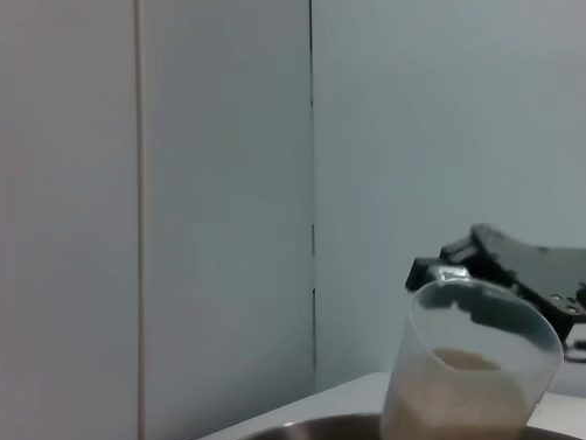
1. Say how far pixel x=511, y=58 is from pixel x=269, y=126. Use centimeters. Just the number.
30.0
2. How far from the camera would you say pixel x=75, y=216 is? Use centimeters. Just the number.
57.3
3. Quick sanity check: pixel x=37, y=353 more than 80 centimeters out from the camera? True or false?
false
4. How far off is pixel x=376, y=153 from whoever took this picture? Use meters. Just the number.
0.934
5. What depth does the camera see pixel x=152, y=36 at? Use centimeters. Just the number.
65.2
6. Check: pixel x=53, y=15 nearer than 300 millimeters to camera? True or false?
false
